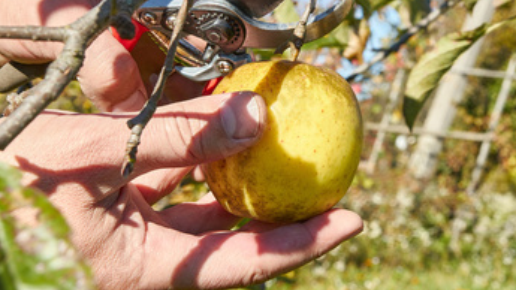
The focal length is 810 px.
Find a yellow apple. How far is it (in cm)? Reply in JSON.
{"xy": [290, 144], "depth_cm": 42.4}
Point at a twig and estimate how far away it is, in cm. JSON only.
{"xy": [162, 78], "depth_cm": 32.2}
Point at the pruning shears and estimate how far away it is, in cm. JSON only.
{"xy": [217, 21], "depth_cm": 45.7}
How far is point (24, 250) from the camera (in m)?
0.260
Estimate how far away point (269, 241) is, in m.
0.458
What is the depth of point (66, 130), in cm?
40.1
